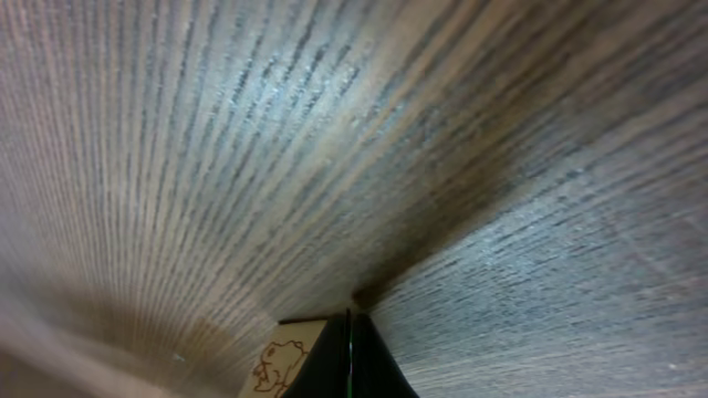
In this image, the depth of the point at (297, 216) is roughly 0.08 m.
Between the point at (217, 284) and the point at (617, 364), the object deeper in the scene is the point at (217, 284).
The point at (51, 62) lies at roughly 0.07 m from the camera.
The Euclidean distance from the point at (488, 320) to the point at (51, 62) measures 0.11 m.
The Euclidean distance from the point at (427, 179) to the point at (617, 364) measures 0.06 m.
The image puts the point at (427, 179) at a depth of 0.06 m.
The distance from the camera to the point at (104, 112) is 0.08 m.
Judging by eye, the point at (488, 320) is 0.08 m from the camera.
